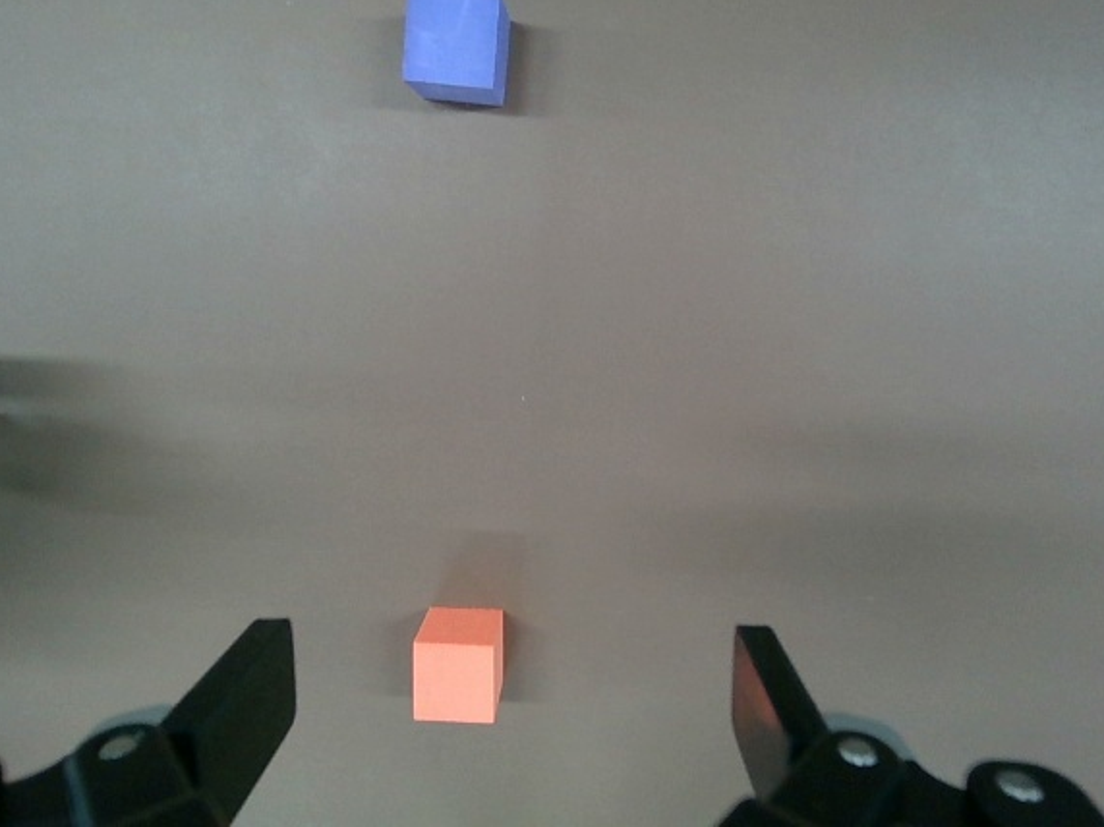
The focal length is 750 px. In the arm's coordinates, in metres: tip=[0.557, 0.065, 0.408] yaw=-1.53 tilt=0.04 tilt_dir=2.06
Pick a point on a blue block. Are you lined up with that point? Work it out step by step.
Blue block: pixel (455, 62)
Where the gripper would land: (567, 374)
Gap right in the picture ~ -0.067 m
Gap up in the picture ~ 0.212 m
Picture right, in the arm's axes = (cos(yaw), sin(yaw)) = (cos(-1.53), sin(-1.53)) = (0.041, -0.999)
Picture up, in the arm's axes = (-sin(yaw), cos(yaw)) = (0.999, 0.041)
Move = gap right * picture right + gap up * picture up = -0.067 * (0.041, -0.999) + 0.212 * (0.999, 0.041) = (0.209, 0.076) m
New position = tip + move = (0.557, 0.065) + (0.209, 0.076) = (0.766, 0.141) m
Distance to move = sqrt(0.209**2 + 0.076**2) = 0.222 m
Lined up (within 0.02 m)? 0.222 >= 0.02, so no
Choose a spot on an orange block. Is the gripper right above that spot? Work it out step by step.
Orange block: pixel (459, 642)
Where the gripper would land: (567, 374)
Gap right in the picture ~ -0.081 m
Gap up in the picture ~ -0.194 m
Picture right, in the arm's axes = (cos(yaw), sin(yaw)) = (cos(-1.53), sin(-1.53)) = (0.041, -0.999)
Picture up, in the arm's axes = (-sin(yaw), cos(yaw)) = (0.999, 0.041)
Move = gap right * picture right + gap up * picture up = -0.081 * (0.041, -0.999) + (-0.194) * (0.999, 0.041) = (-0.197, 0.073) m
New position = tip + move = (0.557, 0.065) + (-0.197, 0.073) = (0.360, 0.138) m
Distance to move = sqrt((-0.197)**2 + 0.073**2) = 0.210 m
Lined up (within 0.02 m)? 0.210 >= 0.02, so no
